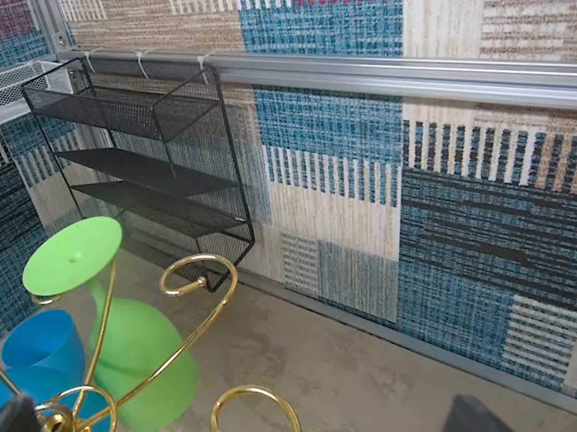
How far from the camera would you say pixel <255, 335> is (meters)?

about 0.682 meters

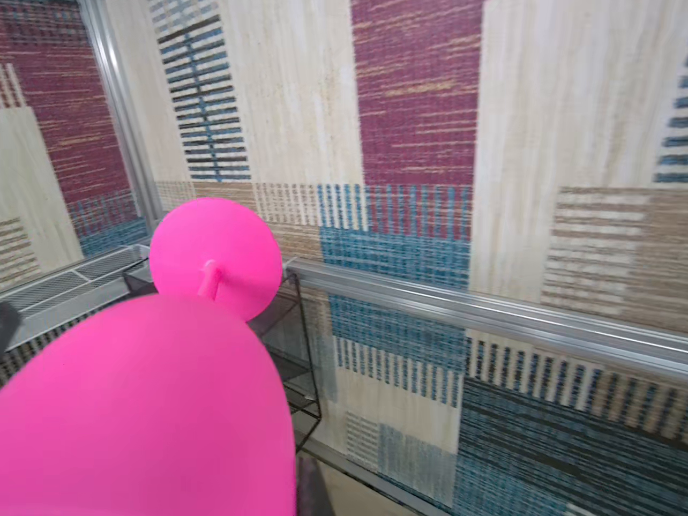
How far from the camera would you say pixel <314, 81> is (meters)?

about 0.463 meters

